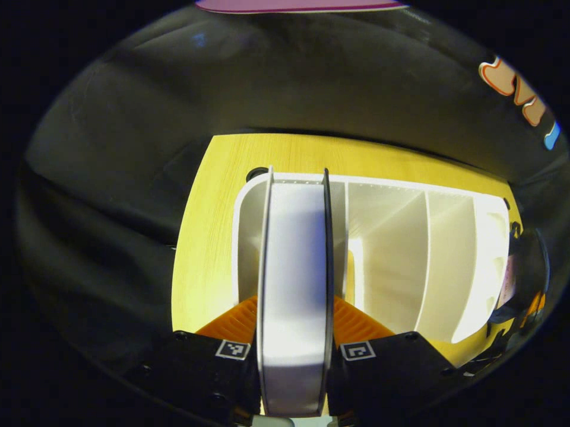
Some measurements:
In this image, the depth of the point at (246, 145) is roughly 38 cm.
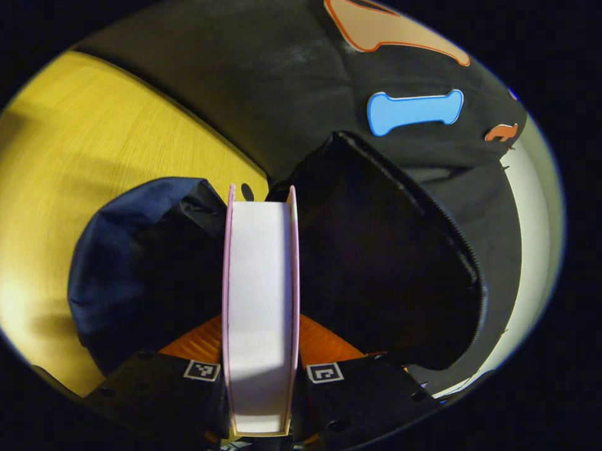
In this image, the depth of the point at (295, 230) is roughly 9 cm.
